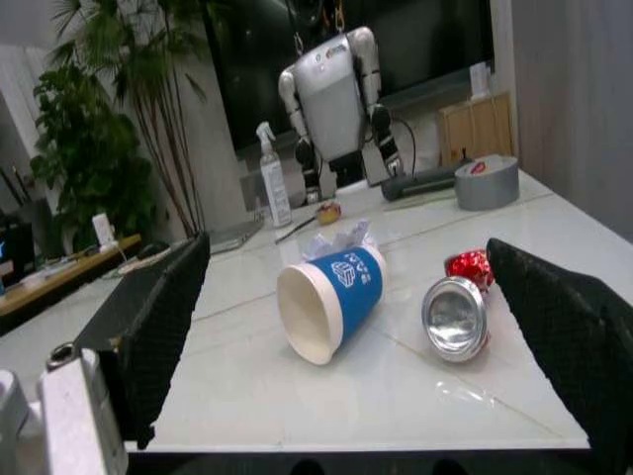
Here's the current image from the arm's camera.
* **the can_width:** 0.053 metres.
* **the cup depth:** 0.317 metres.
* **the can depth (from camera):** 0.277 metres.
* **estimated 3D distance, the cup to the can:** 0.117 metres.
